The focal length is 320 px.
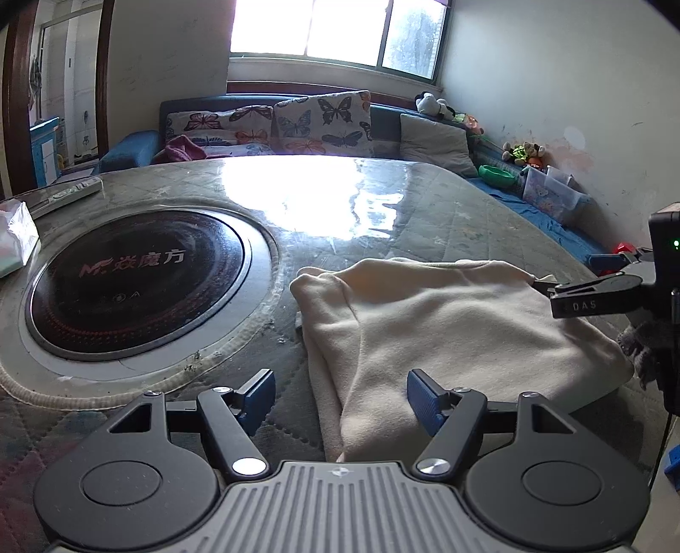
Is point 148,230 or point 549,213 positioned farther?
point 549,213

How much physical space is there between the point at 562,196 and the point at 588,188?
0.912 ft

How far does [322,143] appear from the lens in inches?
66.07

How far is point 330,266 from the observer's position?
26.8cm

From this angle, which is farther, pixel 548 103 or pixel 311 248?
pixel 548 103

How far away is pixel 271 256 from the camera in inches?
10.84

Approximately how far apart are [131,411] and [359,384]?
107 millimetres

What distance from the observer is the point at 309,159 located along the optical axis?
21.62 inches

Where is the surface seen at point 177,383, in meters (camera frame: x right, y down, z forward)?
(-0.093, 0.048, 0.159)

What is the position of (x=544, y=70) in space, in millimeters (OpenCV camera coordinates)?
(1480, -1658, 1454)

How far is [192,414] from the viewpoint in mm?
82

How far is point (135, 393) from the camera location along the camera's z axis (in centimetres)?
14.7

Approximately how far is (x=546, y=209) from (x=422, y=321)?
1.975 m

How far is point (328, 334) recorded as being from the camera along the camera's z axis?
0.178m

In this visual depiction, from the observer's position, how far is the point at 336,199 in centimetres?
40.2

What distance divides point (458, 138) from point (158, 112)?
6.661 ft

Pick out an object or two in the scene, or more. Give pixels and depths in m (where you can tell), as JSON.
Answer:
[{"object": "toys", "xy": [521, 153], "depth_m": 1.832}, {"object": "tissue pack", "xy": [15, 238]}]

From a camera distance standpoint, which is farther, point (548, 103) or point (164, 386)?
point (548, 103)
